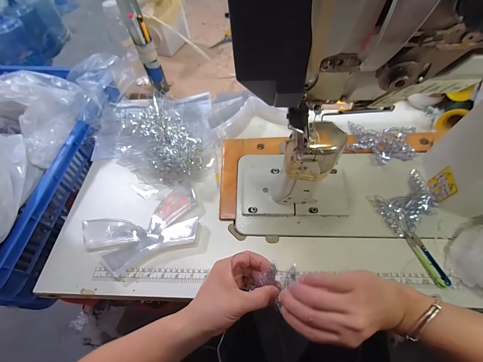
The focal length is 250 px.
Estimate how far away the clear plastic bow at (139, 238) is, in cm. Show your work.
Edges: (85, 246), (197, 203)
Actual size ≈ 22.9 cm
Size in the image = sqrt((197 - 85)^2 + (246 - 203)^2) = 120 px
Depth = focal length * actual size / size in the image = 250 * 22.9 / 120 = 47.7 cm
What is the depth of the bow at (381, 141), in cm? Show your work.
Edges: (348, 146), (415, 152)
Actual size ≈ 14.1 cm
Size in the image = sqrt((415 - 348)^2 + (152 - 146)^2) = 67 px
Depth = focal length * actual size / size in the image = 250 * 14.1 / 67 = 52.6 cm
